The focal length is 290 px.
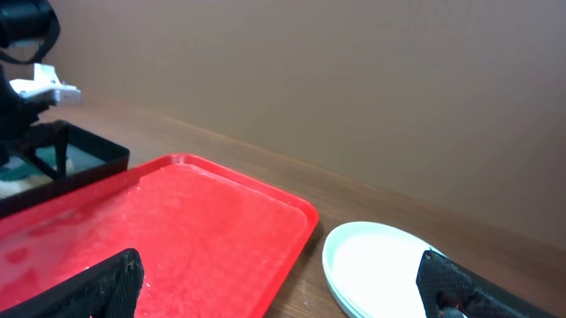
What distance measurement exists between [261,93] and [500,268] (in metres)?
0.536

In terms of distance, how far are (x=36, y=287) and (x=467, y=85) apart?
0.649 m

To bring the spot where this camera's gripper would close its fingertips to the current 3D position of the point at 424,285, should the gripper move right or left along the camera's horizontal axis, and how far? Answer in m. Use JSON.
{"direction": "right", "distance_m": 0.046}

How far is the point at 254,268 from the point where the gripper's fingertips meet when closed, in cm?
25.7

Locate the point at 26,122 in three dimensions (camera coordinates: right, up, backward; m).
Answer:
(-0.294, 0.041, -0.330)

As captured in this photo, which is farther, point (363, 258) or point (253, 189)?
point (253, 189)

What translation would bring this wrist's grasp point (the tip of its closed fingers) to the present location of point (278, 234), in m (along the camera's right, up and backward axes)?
(-0.003, -0.071, -0.300)

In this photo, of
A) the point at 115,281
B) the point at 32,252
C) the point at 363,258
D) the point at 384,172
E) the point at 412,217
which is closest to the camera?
the point at 115,281

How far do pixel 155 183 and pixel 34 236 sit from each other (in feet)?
0.534

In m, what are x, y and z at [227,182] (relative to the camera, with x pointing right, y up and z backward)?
(-0.091, -0.042, -0.494)

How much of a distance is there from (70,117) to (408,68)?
712 mm

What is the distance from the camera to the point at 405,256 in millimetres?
392

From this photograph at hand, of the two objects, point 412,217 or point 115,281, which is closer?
point 115,281

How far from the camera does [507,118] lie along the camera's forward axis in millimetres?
492

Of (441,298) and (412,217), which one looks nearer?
(441,298)

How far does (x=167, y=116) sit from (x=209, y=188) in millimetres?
375

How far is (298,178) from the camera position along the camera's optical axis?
57.1 cm

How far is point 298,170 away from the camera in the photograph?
61.0 cm

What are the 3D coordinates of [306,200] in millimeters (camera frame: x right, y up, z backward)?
(45, -74, -502)

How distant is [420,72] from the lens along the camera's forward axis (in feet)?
1.698

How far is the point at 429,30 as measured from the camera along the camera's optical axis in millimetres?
491

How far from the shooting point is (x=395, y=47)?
0.519 m

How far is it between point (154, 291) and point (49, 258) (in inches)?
4.59

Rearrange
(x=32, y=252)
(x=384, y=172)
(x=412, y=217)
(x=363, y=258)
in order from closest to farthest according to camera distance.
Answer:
(x=32, y=252) < (x=363, y=258) < (x=412, y=217) < (x=384, y=172)

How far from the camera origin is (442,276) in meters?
0.081

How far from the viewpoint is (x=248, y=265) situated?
33.4 centimetres

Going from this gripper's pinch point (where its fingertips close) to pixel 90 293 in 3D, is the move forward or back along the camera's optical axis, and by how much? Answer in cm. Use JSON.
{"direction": "back", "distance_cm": 2.5}
